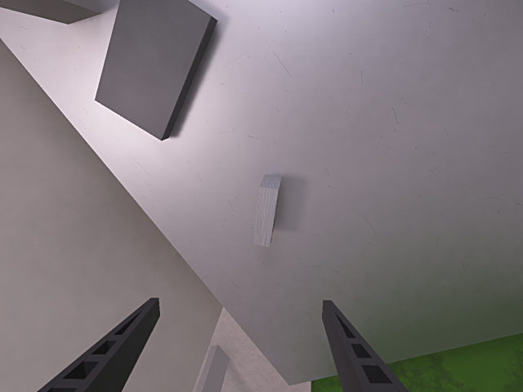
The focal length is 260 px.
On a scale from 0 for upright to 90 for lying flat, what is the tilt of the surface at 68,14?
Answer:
approx. 0 deg
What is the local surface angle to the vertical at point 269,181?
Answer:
approx. 0 deg
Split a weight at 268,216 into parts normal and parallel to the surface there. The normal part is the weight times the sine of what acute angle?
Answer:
approx. 90 deg
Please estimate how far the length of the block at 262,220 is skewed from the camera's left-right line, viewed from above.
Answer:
approx. 84 deg
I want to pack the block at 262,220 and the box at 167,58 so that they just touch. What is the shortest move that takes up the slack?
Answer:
approx. 14 centimeters
